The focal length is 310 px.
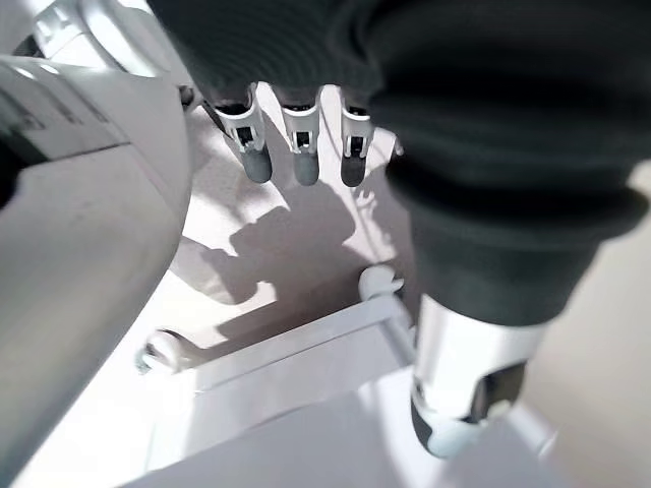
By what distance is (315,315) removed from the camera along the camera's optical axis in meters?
0.824

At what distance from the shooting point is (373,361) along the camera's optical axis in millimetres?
569

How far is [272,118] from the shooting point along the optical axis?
2.041 feet

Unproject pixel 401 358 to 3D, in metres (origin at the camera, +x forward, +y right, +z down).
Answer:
(0.556, 0.146, 0.164)

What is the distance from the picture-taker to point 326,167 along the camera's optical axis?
673mm

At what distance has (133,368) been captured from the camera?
0.824 meters

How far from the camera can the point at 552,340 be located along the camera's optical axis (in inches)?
21.69

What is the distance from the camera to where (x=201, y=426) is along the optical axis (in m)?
0.573

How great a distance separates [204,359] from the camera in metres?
0.841

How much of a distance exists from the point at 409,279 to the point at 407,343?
0.851 ft

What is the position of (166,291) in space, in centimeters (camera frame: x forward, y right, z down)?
(74.7, -36.4, 5.9)

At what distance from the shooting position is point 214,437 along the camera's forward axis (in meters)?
0.542

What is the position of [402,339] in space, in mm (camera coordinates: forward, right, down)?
(594, 158, 138)
